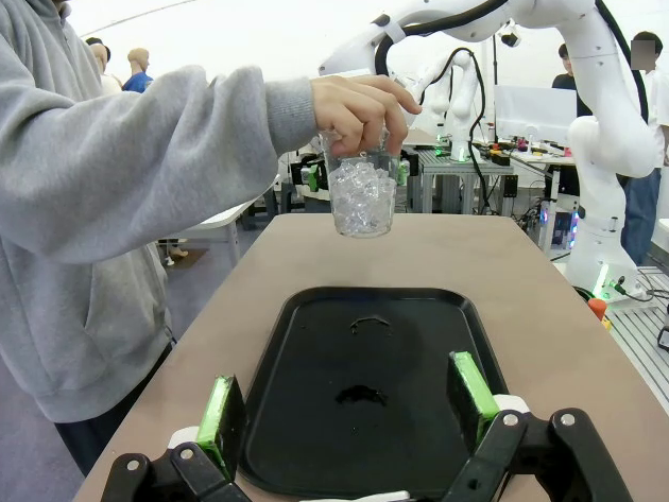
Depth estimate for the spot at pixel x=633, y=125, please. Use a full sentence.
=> The spot at pixel x=633, y=125 has a depth from the camera of 52.9 cm.
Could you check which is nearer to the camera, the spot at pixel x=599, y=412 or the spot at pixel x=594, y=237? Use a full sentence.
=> Comparing the spot at pixel x=599, y=412 and the spot at pixel x=594, y=237, the smaller distance from the camera belongs to the spot at pixel x=599, y=412.
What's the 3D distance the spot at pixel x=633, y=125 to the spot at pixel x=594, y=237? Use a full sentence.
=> As the crow flies, the spot at pixel x=633, y=125 to the spot at pixel x=594, y=237 is 25.7 cm.
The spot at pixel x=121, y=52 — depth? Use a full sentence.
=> The camera sees the spot at pixel x=121, y=52 at a depth of 346.4 cm.
